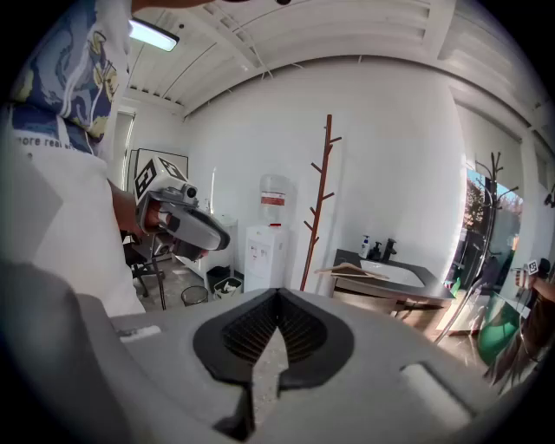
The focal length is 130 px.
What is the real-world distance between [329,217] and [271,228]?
0.508 meters

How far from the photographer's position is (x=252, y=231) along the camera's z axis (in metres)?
1.098

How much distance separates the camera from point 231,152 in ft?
4.996

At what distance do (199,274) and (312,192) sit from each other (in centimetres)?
156.0

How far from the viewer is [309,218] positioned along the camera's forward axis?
1164 millimetres

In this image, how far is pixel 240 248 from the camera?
5.332 ft

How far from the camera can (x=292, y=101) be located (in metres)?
1.076

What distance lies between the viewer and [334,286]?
0.638 metres

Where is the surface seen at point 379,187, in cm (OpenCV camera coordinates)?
(79.1, -26.2, 86.0)

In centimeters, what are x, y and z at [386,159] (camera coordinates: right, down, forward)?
(84.9, -48.9, 79.9)

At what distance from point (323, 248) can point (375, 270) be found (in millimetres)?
481

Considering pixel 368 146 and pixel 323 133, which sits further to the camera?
pixel 323 133

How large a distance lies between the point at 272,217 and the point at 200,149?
189.3 cm

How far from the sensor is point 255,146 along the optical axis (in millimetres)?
1348

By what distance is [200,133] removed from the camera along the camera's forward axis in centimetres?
184.9

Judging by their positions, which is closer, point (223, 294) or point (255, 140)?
point (223, 294)

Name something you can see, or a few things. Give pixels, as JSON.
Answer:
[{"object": "hanger", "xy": [355, 270]}]
